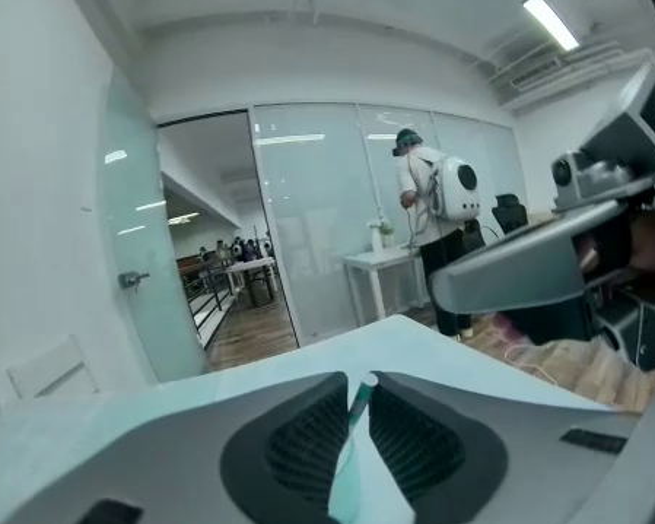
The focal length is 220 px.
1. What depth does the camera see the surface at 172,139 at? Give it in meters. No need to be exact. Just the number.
1.9
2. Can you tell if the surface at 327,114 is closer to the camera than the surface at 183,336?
no
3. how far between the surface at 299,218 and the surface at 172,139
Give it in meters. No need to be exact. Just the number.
1.6
